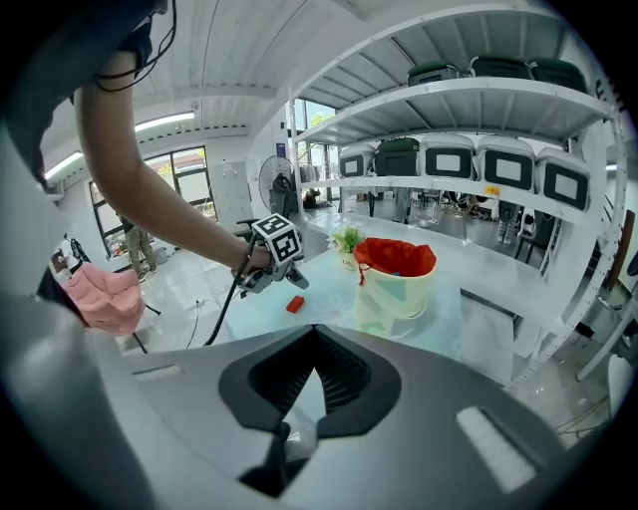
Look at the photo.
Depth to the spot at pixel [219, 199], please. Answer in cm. Roughly 321.9cm from the viewpoint.
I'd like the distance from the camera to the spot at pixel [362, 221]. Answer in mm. It's about 1345mm away.
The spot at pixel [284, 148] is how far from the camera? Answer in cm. Estimated at 384.7cm.
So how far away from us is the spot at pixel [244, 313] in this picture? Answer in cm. Its depth is about 42.5cm.
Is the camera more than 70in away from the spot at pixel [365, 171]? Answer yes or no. no
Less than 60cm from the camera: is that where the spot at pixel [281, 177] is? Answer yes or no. no
